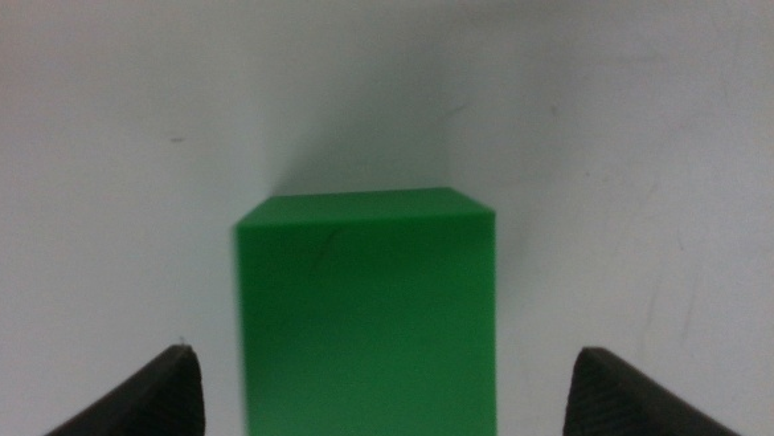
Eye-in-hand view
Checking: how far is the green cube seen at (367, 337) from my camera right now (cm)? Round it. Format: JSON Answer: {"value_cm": 12}
